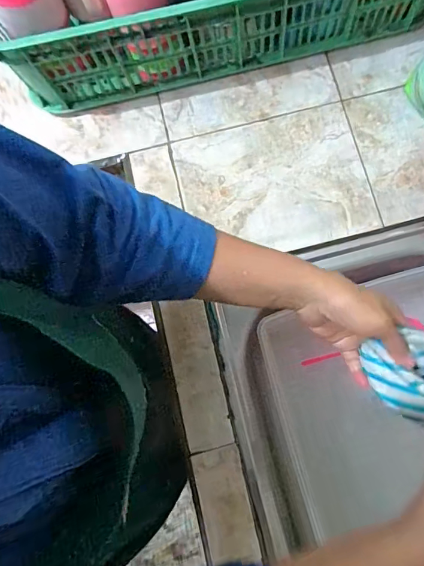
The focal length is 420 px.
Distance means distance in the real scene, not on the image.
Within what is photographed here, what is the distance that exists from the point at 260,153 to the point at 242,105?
0.077 meters

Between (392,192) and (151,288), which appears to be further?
(392,192)

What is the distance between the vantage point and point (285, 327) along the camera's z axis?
0.604 m

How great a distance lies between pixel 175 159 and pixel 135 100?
10.7 centimetres

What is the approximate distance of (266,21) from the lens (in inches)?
19.71

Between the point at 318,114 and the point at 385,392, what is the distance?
1.260ft

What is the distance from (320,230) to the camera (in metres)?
0.528

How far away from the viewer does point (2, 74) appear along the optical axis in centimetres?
66.2

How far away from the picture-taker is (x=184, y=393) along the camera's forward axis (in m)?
0.514

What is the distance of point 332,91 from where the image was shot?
564mm

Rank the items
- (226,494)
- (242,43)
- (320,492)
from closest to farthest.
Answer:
1. (226,494)
2. (242,43)
3. (320,492)

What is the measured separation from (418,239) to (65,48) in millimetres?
497

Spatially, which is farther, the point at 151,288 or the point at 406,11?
the point at 406,11

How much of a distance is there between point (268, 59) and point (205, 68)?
0.090 m

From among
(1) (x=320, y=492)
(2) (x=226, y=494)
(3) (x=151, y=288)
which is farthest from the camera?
(1) (x=320, y=492)

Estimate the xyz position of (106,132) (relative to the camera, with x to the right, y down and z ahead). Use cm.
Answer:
(-14.3, -21.3, 59.8)

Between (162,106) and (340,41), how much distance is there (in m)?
0.269

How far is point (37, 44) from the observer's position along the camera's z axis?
0.478 meters

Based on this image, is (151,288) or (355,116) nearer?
(151,288)

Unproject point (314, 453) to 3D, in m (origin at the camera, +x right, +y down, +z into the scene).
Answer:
(0.159, 0.255, 0.627)

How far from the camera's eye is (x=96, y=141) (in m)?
0.598

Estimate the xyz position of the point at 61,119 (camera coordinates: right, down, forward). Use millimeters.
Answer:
(-204, -230, 601)

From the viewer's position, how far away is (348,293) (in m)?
0.370
